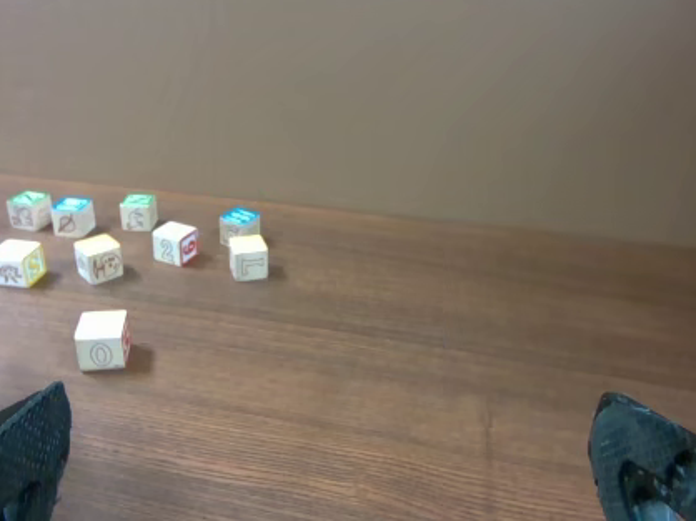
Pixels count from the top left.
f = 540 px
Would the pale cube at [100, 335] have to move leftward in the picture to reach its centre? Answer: no
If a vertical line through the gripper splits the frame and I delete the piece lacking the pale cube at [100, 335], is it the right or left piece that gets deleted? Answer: right
